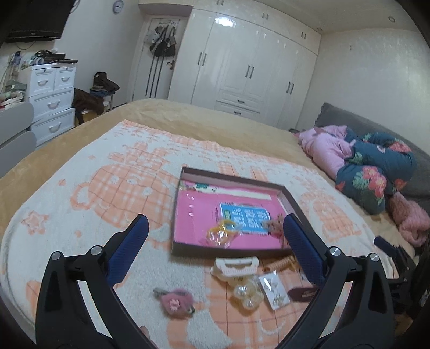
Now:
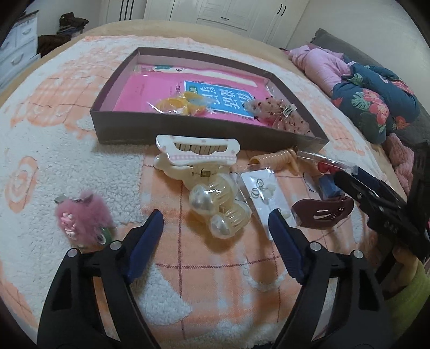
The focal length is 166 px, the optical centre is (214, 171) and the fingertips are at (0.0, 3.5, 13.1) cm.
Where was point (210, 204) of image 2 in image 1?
[244, 294]
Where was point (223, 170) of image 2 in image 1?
[250, 276]
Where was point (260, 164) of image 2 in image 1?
[270, 270]
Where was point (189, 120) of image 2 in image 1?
[232, 250]
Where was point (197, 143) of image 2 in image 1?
[236, 263]
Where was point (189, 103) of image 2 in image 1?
[227, 230]
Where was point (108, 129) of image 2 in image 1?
[182, 250]
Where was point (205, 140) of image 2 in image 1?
[240, 261]
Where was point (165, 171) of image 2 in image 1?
[219, 277]
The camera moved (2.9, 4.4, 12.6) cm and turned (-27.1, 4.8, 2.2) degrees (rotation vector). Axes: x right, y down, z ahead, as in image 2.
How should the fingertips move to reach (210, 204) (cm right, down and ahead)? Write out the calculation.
Same point in image 1: (244, 294)
Lens distortion: too large to triangulate
Depth by eye ≈ 10.5 cm
Right of the camera = (x − centre x) × depth ÷ focal length = (210 − 214) × 10.5 ÷ 166 = -0.3 cm
Down from the camera = (y − centre y) × depth ÷ focal length = (204 − 171) × 10.5 ÷ 166 = 2.1 cm
From the fingertips = (right, down, depth) − fingertips = (-0.3, 2.1, 10.5) − (0.0, 3.5, 13.1) = (-0.3, -1.4, -2.6) cm
Would closing now pinch that exact spot? no
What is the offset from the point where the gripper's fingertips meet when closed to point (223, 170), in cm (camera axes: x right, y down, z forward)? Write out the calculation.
Same point in image 1: (250, 276)
Lens distortion: too large to triangulate
Depth by eye ≈ 13.7 cm
Right of the camera = (x − centre x) × depth ÷ focal length = (223 − 214) × 13.7 ÷ 166 = 0.7 cm
Down from the camera = (y − centre y) × depth ÷ focal length = (170 − 171) × 13.7 ÷ 166 = -0.1 cm
From the fingertips = (right, down, depth) − fingertips = (0.7, -0.1, 13.7) − (0.0, 3.5, 13.1) = (0.7, -3.6, 0.6) cm
Would closing now pinch that exact spot? no
